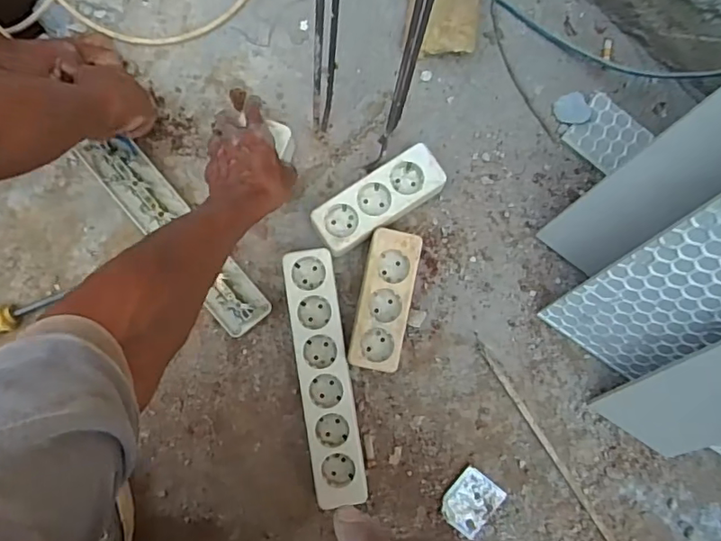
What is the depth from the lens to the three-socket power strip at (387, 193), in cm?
61.5
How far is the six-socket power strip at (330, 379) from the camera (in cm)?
60.8
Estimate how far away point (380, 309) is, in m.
0.58
